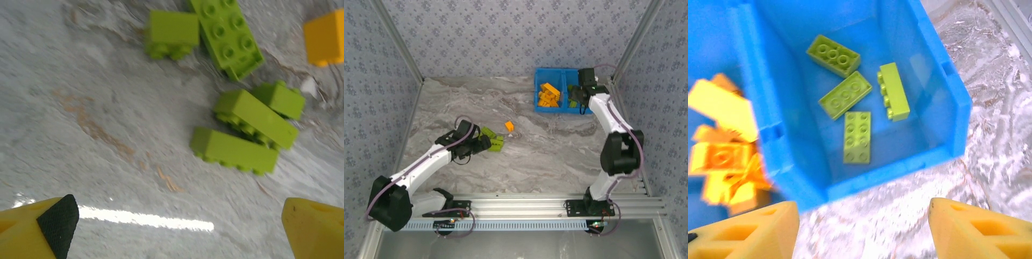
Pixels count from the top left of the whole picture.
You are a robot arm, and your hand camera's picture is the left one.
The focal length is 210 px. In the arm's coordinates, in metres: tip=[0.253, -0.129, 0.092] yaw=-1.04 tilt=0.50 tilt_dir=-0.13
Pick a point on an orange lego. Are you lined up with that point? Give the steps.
Orange lego: pixel (325, 38)
Going straight down, the gripper lands at: (146, 168)
Error right in the picture ≈ 0.156 m
Error up in the picture ≈ 0.109 m
Picture right, in the arm's axes = (cos(yaw), sin(yaw)) = (cos(-1.04), sin(-1.04)) = (0.506, -0.862)
Picture up, in the arm's axes = (-sin(yaw), cos(yaw)) = (0.862, 0.506)
Move = error right · picture right + error up · picture up = 0.156 · (0.506, -0.862) + 0.109 · (0.862, 0.506) = (0.173, -0.079) m
Goal = tip + move = (0.253, -0.129) + (0.173, -0.079) = (0.426, -0.208) m
Length of the move = √(0.173² + (-0.079)²) = 0.190 m
Lined up (within 0.02 m)? 0.190 ≥ 0.02, so no
